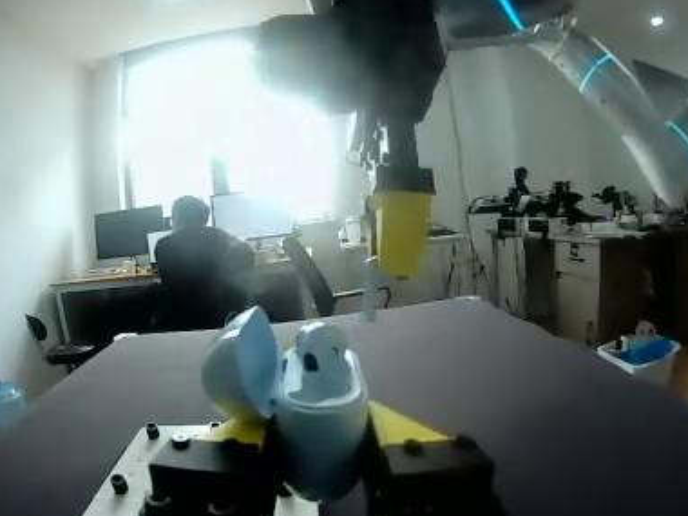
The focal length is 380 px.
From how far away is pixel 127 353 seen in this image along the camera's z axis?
1.737 ft

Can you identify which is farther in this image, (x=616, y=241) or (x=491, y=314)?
(x=616, y=241)

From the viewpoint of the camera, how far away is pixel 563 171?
98.58 inches

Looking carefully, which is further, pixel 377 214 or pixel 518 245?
pixel 518 245

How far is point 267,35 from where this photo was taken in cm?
18.0

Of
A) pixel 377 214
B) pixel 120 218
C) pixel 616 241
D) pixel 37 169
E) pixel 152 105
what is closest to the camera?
pixel 377 214

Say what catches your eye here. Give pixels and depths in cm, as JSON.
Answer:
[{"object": "light blue earbud case", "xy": [321, 402], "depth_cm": 9.4}]

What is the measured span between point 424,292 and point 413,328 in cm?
204.0

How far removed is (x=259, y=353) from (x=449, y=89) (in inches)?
123.05

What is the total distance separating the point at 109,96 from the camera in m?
2.399

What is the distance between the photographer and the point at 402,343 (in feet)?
1.651

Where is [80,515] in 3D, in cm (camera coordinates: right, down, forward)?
(-17.8, 17.9, 17.0)

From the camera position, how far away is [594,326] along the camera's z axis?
1433mm

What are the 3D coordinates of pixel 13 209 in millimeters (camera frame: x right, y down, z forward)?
(-1907, -294, 1581)

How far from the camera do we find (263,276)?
212.3 cm

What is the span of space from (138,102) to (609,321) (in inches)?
130.87

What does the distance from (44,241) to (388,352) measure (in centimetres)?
240.3

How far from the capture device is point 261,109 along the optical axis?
2.570 metres
